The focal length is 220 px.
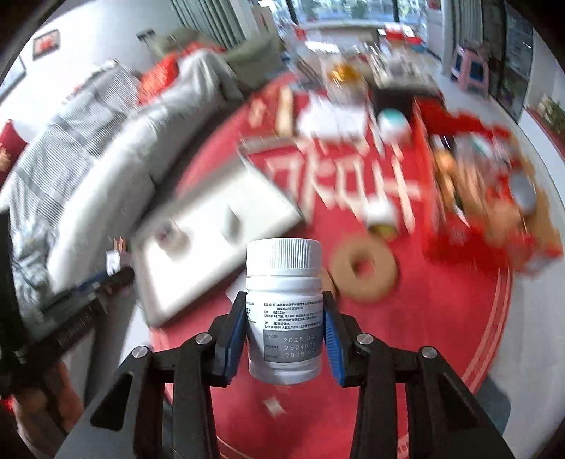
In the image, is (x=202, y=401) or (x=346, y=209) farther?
(x=346, y=209)

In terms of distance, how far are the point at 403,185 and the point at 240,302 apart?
323 mm

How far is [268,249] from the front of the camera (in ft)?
0.32

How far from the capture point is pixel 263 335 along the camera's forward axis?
9.1 cm

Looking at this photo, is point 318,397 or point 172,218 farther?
point 172,218

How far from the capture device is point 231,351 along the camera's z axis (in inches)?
2.87

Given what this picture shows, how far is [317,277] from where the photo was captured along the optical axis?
100mm

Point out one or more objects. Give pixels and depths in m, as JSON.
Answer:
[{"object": "small tape roll", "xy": [383, 221], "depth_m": 0.248}, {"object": "white pill bottle", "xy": [284, 307], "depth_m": 0.091}, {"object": "red round table", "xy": [424, 311], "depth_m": 0.219}, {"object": "small white block", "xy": [231, 221], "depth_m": 0.336}]

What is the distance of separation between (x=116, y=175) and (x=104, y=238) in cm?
28.7

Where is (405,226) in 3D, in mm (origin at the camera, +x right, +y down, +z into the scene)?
(173, -22, 279)

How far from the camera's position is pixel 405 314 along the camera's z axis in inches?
8.84

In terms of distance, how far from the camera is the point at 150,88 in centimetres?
102.7

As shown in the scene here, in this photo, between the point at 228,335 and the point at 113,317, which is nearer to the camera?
the point at 228,335

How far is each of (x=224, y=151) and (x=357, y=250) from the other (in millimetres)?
388

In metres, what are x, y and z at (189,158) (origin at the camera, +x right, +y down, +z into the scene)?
(-0.632, -0.553, 1.275)

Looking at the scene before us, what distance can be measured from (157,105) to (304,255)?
1.34 metres

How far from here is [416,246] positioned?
26.0 cm

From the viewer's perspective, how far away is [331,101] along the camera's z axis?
1.525 feet
